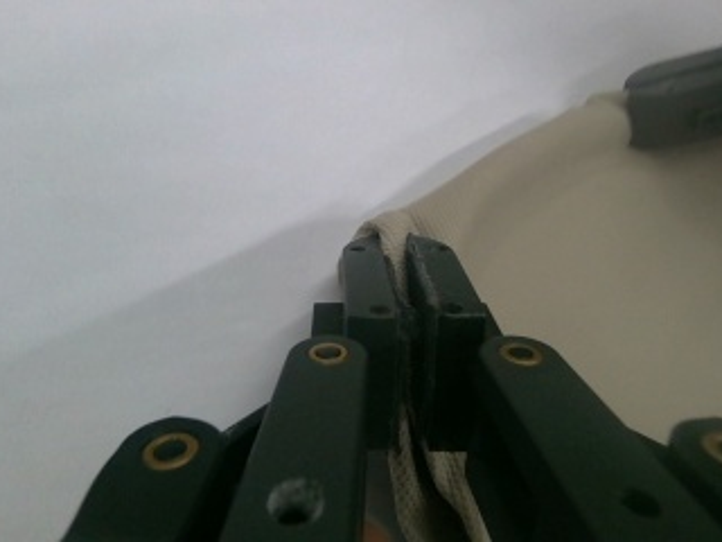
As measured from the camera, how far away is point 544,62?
19.6 cm

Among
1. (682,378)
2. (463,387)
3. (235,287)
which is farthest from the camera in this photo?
(682,378)

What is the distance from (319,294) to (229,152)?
0.04 m

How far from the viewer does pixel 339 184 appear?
133 millimetres

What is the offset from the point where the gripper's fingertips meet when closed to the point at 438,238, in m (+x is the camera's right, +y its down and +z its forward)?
(0.013, -0.015, 0.010)

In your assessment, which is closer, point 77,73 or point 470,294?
point 470,294

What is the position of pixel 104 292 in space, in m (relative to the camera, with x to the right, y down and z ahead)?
(-0.052, 0.004, 0.096)

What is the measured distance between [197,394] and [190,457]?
0.136 ft

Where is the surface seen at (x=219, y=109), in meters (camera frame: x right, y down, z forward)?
(-0.037, -0.043, 0.127)

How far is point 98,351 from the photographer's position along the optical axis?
0.298ft

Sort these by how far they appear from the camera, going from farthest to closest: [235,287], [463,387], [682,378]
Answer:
[682,378] > [235,287] > [463,387]

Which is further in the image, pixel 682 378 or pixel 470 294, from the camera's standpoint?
pixel 682 378

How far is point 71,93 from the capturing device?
112 millimetres

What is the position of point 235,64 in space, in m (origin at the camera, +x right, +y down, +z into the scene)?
(-0.035, -0.058, 0.136)

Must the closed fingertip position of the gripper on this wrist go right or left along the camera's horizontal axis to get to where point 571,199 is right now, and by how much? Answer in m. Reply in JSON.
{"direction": "right", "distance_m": 0.064}

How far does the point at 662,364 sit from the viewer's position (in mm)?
145

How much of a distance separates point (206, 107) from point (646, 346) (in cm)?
14.1

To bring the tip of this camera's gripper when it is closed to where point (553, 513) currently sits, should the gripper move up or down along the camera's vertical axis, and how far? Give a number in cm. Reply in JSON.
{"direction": "down", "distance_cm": 1.9}

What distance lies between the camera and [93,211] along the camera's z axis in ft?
0.34

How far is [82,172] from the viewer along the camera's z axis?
0.10m

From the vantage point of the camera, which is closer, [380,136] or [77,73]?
[77,73]

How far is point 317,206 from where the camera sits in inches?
4.99

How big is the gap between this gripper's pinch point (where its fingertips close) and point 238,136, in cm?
5.8

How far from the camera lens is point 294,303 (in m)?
0.11

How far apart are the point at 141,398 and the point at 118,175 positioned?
51 millimetres

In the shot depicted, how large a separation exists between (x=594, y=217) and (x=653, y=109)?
0.149 ft

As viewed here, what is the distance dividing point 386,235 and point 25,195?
0.08 meters
